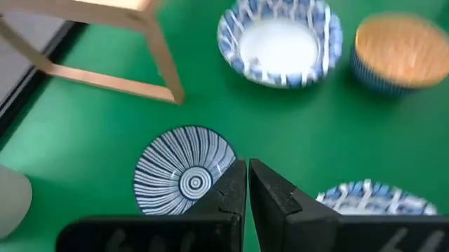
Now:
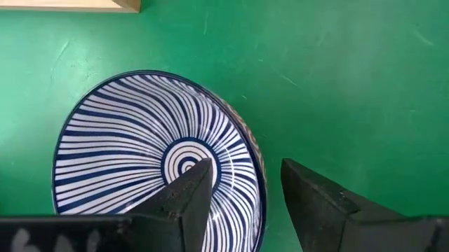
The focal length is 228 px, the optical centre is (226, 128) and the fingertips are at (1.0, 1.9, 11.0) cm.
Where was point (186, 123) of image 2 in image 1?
[199, 154]
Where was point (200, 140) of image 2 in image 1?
[204, 167]
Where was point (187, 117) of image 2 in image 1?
[200, 150]
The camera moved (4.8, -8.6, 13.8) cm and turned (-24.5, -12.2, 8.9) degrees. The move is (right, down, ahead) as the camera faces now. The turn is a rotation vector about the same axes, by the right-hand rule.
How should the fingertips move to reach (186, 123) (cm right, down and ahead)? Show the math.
In image 1: (199, 154)
Lens distortion: small
Without the rotation = (199, 154) rotated by (24.5, 12.2, -8.9) degrees = (245, 54)
Shift in y = 54 − 123 = -69 px
Pixels from centre = 54 − 128 = -74 px
Depth = (focal length × move down − pixels from centre × move ahead) / shift = (228 × (-8.6) − (-74) × 13.8) / (-69) = (-1960.8 − (-1021.2)) / (-69) = -939.6 / (-69) = 13.6 cm
Right of the camera = (x − centre x) × depth / focal length = (186 − 226) × 13.6 / 228 = -2.4 cm
Down from the camera = (y − centre y) × depth / focal length = (123 − 128) × 13.6 / 228 = -0.3 cm
Offset = (right, down, depth) − fingertips = (-2.4, -0.3, 13.6) − (1.0, 1.9, 11.0) = (-3.4, -2.2, 2.6) cm
Between the fingers? no
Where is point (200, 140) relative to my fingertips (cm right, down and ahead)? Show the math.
In image 1: (204, 167)
Lens distortion: small
Without the rotation = (204, 167) rotated by (24.5, 12.2, -8.9) degrees = (252, 67)
Shift in y = 67 − 140 = -73 px
Pixels from centre = 67 − 128 = -61 px
Depth = (focal length × move down − pixels from centre × move ahead) / shift = (228 × (-8.6) − (-61) × 13.8) / (-73) = (-1960.8 − (-841.8)) / (-73) = -1119 / (-73) = 15.3 cm
Right of the camera = (x − centre x) × depth / focal length = (200 − 226) × 15.3 / 228 = -1.7 cm
Down from the camera = (y − centre y) × depth / focal length = (140 − 128) × 15.3 / 228 = 0.8 cm
Offset = (right, down, depth) − fingertips = (-1.7, 0.8, 15.3) − (1.0, 1.9, 11.0) = (-2.7, -1.1, 4.3) cm
Between the fingers? no
